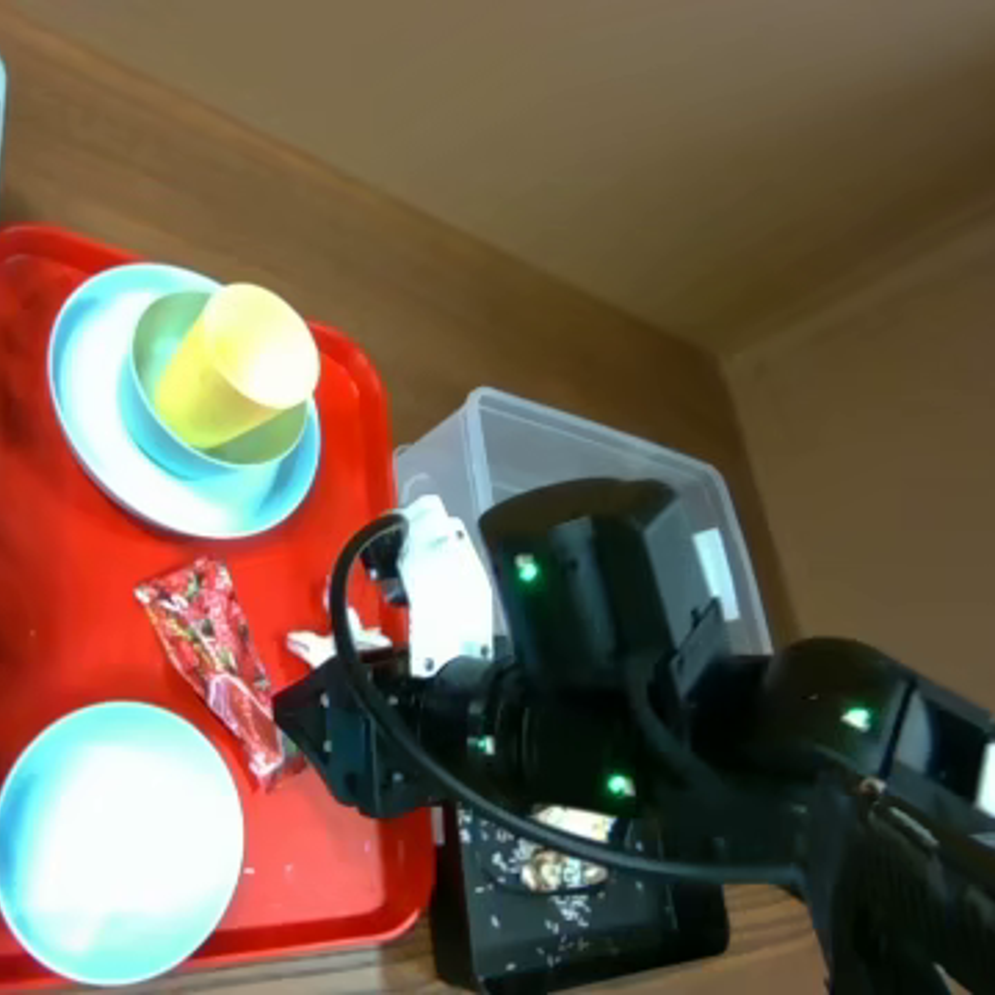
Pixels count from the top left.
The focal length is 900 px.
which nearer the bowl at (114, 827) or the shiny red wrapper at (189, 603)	bowl
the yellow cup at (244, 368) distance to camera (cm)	48.4
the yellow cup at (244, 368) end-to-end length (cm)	9.7
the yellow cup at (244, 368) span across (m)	0.062
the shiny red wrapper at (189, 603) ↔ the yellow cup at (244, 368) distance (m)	0.135
